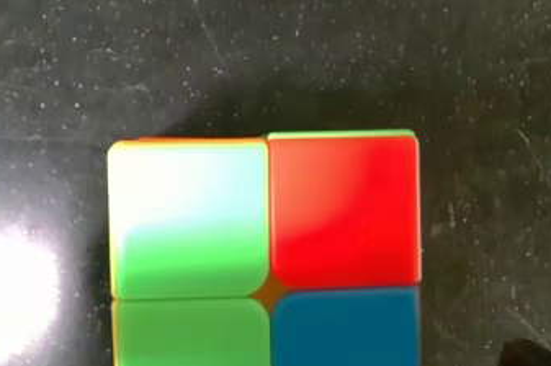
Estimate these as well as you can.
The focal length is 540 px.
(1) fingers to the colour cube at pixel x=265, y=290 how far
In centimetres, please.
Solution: 1.9cm
